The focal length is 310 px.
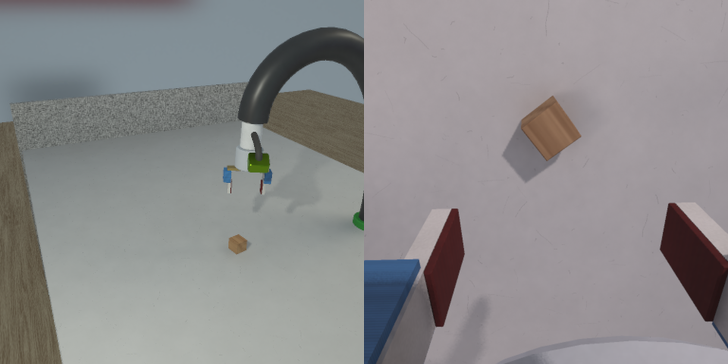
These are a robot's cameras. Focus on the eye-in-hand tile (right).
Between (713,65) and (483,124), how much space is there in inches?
7.40

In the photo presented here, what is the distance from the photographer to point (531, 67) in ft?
0.783

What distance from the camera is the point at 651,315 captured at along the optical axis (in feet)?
1.171

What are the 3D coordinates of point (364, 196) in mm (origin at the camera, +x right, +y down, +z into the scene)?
(-169, 13, 272)

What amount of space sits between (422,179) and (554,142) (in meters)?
0.128

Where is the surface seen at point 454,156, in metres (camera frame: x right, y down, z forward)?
(-0.081, -0.022, 0.263)

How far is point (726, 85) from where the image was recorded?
25.6 cm

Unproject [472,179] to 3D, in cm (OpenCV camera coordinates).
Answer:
(-6.7, -0.2, 27.4)

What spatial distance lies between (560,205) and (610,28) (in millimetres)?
153

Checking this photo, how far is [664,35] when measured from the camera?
0.237m

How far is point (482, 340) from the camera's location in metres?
0.357

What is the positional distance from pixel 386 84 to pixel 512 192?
0.137 meters

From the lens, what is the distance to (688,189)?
0.961 feet

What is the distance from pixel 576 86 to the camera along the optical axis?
0.811 feet

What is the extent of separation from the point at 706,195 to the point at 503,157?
0.631 ft

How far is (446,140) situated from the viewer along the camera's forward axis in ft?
0.843

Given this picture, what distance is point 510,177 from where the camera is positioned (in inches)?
10.84
